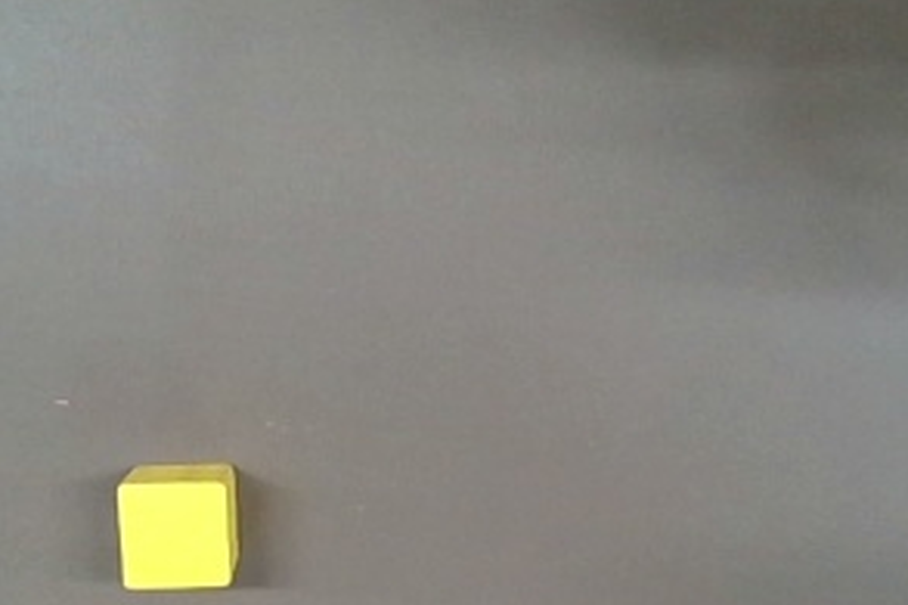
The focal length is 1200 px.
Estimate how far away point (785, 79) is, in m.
0.555
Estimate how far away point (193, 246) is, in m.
0.575
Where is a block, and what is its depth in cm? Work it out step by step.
Position in the image: (178, 507)
Endpoints: (178, 466), (178, 587)
Size in pixels = 587 - 466 = 121 px
Real size ≈ 5.5 cm
Distance = focal length * real size / size in pixels = 1200 * 5.5 / 121 = 54.5 cm
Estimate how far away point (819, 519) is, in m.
0.586
